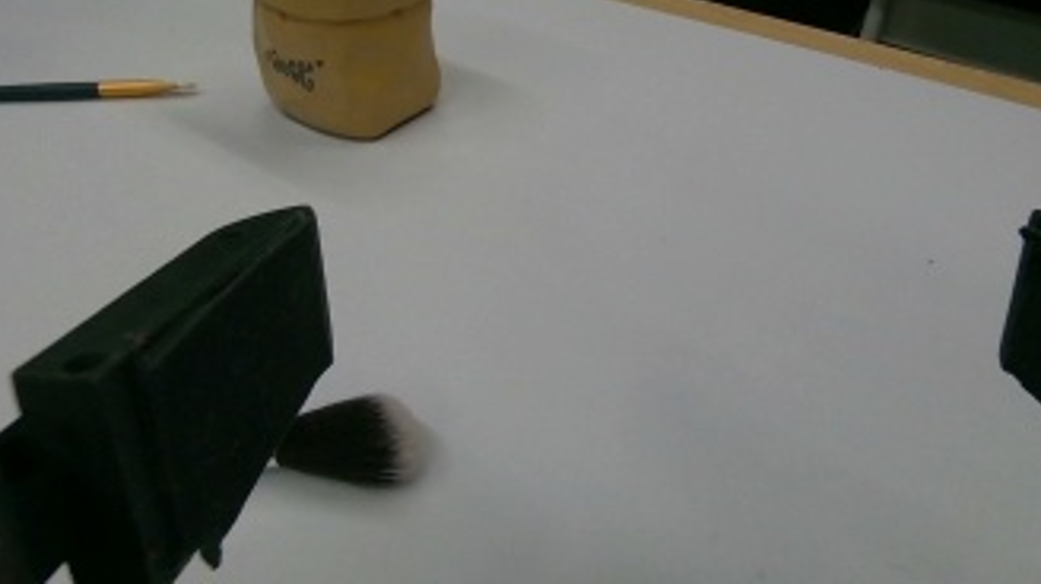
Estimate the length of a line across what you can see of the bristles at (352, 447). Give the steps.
True span ≈ 2.1 cm
Edges: (352, 401), (352, 484)
Span in pixels = 484 - 401 = 83 px
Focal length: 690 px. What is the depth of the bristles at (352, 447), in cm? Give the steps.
Depth = focal length · true span / span in pixels = 690 · 2.1 / 83 = 17.5 cm
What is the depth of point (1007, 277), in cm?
26.1
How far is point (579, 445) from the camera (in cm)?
19.3
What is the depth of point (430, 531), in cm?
17.0
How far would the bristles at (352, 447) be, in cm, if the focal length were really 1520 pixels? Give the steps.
Depth = focal length · true span / span in pixels = 1520 · 2.1 / 83 = 38.5 cm
